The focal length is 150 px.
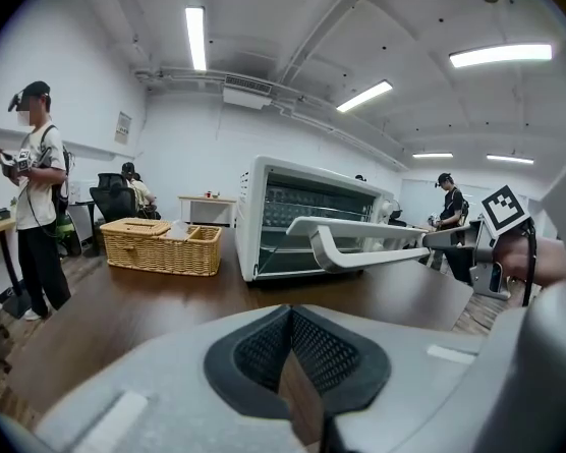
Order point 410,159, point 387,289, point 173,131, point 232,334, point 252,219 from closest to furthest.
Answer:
point 232,334, point 252,219, point 387,289, point 173,131, point 410,159

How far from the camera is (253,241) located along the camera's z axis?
0.294 metres

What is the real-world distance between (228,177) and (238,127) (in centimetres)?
118.5

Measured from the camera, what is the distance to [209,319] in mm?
217

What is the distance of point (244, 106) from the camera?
3045 millimetres

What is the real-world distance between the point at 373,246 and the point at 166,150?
4.023 metres

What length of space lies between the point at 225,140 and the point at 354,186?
142.80 inches

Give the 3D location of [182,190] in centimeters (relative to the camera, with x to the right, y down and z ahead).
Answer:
(-221.4, -79.6, 304.8)

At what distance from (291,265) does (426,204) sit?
5.963m

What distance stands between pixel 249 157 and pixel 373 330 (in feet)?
12.439

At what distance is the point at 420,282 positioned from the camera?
15.92 inches

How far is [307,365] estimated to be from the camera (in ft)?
0.256

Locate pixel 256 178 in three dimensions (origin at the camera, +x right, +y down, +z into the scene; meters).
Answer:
(-0.048, -0.085, 0.264)

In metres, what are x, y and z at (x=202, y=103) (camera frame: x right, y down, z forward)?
(-1.826, -2.768, 2.717)

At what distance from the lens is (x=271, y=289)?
32.7cm

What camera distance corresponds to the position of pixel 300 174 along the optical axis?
0.294 meters

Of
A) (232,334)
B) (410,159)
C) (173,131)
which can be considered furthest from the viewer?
(410,159)

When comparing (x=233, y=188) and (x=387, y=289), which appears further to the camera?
(x=233, y=188)

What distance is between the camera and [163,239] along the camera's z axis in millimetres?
290

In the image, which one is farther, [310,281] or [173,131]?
[173,131]

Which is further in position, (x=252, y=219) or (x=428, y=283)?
(x=428, y=283)

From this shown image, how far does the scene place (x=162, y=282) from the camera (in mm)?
275

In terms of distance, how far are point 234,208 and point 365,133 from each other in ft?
13.922
